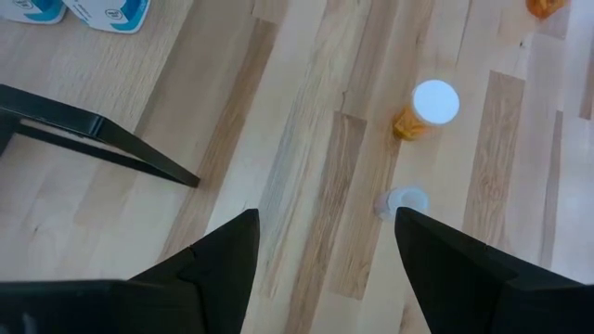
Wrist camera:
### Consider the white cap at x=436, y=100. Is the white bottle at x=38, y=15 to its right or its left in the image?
left

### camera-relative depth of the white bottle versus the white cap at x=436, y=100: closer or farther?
closer

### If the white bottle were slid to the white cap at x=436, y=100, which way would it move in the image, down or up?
down

